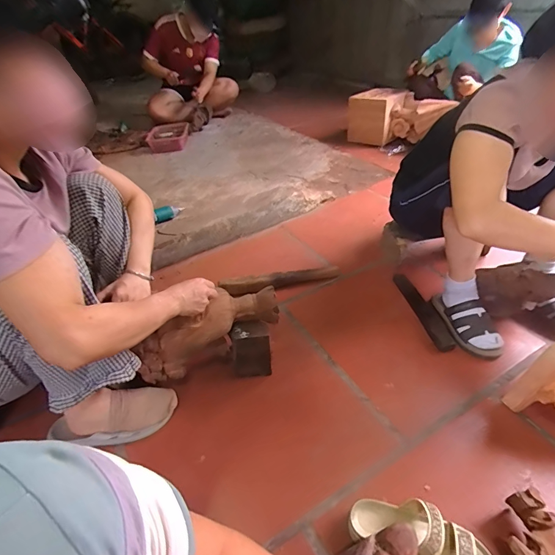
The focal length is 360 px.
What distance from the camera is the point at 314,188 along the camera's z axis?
1643mm

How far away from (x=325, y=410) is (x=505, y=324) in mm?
580

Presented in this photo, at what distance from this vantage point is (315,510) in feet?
2.105

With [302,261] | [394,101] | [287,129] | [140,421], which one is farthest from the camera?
[287,129]

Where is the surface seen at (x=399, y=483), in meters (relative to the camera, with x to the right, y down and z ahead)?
(0.232, 0.391, 0.674)

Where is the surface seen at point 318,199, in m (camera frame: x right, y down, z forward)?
(0.178, -0.340, 1.560)

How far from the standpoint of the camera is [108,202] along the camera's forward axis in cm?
73.5

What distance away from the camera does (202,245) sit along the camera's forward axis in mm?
1309

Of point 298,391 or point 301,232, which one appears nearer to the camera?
point 298,391

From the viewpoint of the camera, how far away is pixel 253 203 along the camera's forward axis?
141.2cm

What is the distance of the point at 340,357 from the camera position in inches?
36.37

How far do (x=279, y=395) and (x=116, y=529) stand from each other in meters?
0.659

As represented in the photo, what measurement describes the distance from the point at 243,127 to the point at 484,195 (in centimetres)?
196.6

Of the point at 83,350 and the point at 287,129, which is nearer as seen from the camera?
the point at 83,350

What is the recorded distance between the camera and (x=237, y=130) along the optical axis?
2.303m

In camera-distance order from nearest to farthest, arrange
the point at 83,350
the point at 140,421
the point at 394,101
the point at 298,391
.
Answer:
the point at 83,350 < the point at 140,421 < the point at 298,391 < the point at 394,101

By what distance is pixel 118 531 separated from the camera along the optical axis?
0.659ft

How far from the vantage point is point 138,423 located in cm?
73.5

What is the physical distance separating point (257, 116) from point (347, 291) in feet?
6.178

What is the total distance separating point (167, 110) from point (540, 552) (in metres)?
2.654

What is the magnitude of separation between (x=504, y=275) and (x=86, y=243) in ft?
3.279

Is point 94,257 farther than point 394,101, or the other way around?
point 394,101

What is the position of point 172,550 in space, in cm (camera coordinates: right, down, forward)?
(-7.6, 19.8, 25.7)
